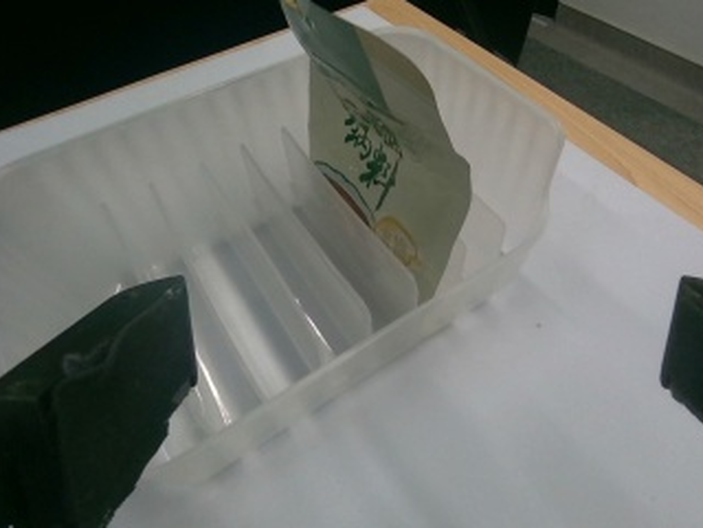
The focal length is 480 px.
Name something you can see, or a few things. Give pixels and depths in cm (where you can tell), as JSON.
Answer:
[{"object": "clear plastic bin", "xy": [62, 221]}, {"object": "packet", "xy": [387, 166], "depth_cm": 20.7}]

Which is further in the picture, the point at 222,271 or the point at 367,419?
the point at 222,271

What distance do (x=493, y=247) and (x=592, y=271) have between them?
0.088 m

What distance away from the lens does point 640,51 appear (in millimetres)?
1473

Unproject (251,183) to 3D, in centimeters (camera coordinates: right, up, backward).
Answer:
(-5.7, 4.6, -28.0)

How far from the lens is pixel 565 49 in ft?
5.127

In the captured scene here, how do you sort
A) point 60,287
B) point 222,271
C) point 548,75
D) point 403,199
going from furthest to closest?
1. point 548,75
2. point 222,271
3. point 60,287
4. point 403,199

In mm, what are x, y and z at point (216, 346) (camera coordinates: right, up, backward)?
(-71, -44, -257)

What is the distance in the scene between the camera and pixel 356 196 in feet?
0.753

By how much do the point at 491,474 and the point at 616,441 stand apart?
6.2cm

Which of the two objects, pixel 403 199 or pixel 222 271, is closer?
pixel 403 199

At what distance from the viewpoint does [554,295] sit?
0.261m

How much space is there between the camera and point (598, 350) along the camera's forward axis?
0.239 m

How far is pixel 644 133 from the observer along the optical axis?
130.2 cm

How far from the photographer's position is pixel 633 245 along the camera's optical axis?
0.278m

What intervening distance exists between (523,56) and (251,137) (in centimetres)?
156.7

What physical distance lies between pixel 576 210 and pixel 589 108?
4.236 feet

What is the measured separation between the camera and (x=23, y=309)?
0.643ft
